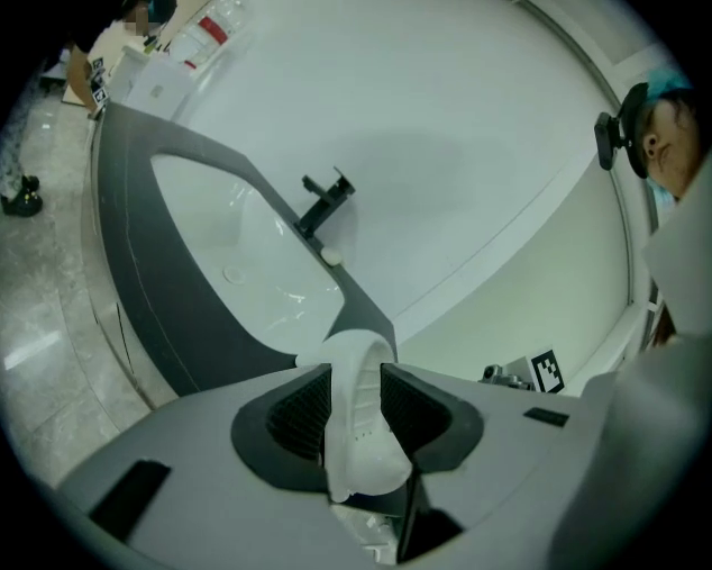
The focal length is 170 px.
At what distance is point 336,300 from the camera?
0.367 metres

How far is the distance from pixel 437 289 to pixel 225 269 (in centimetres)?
57.0

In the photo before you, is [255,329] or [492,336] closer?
[255,329]

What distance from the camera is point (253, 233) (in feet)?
1.278

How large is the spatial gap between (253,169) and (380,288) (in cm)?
56.5

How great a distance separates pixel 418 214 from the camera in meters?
0.439

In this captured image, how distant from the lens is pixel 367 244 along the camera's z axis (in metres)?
0.481

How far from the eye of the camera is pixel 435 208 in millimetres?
428

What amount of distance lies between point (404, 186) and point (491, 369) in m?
0.463

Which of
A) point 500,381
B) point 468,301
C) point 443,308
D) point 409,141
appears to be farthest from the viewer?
point 468,301

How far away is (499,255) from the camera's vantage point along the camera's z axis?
0.435 meters

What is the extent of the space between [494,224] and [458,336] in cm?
48.4

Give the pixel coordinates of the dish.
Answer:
(357,369)

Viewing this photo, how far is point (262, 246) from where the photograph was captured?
0.395 m

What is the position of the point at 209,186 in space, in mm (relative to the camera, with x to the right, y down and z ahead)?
(-338, -227, 284)

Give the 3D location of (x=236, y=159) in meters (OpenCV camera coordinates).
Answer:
(-0.372, -0.390, 0.387)

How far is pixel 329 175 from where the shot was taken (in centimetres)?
43.8

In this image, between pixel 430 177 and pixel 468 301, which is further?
pixel 468 301
